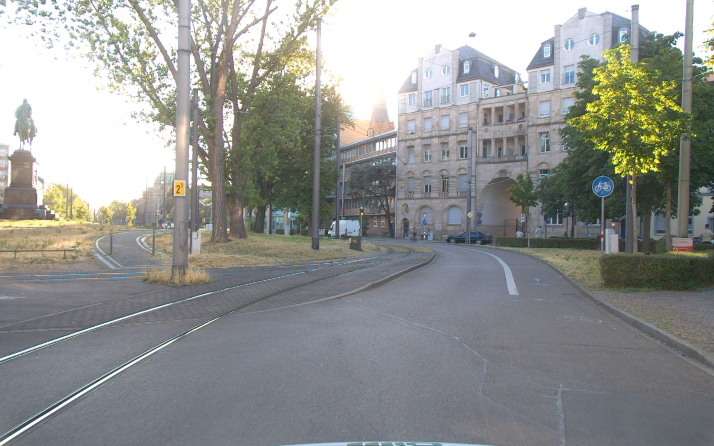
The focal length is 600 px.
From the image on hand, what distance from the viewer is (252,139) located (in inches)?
1449

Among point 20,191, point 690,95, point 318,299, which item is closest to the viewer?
point 318,299

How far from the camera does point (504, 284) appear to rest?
18.8 m

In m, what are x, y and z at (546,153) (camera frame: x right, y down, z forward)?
(21.63, -7.37, 70.67)

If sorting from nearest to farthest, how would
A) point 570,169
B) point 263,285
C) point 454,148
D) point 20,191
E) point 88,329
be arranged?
1. point 88,329
2. point 263,285
3. point 570,169
4. point 20,191
5. point 454,148

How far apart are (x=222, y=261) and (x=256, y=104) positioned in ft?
48.2

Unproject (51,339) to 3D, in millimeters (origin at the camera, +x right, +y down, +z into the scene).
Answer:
(-4261, 1565, 8229)

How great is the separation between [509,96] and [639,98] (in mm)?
58507

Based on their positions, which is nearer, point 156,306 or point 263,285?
point 156,306

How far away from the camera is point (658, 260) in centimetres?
1637

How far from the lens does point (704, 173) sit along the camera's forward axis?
28.5 metres

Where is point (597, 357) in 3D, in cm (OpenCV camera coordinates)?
(306, 172, 785)

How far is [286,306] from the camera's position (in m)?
11.9

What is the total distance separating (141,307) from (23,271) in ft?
30.9

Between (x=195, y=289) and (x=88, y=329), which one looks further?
(x=195, y=289)

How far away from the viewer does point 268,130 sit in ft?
113

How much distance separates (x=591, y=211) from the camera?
39.2 m

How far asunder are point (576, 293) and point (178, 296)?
10.6 meters

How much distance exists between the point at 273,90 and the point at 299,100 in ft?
14.5

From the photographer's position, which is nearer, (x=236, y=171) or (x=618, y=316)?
(x=618, y=316)

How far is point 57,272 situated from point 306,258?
1095 centimetres

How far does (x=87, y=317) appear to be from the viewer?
33.0 ft

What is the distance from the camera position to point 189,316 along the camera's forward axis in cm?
1046
